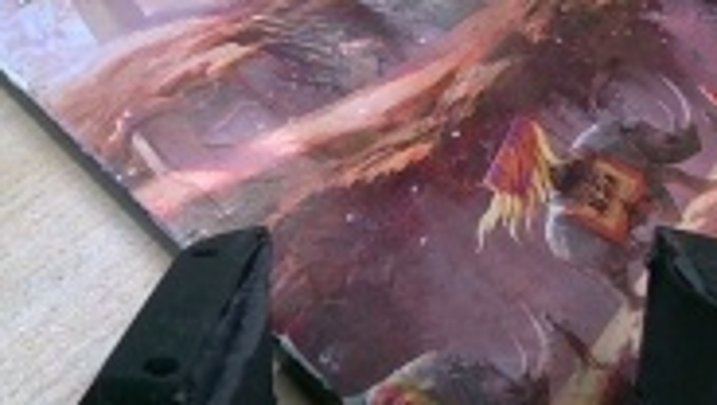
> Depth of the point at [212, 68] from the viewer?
About 13.3 cm
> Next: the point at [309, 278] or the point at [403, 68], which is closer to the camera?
The point at [309, 278]
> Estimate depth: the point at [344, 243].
About 11.7 cm
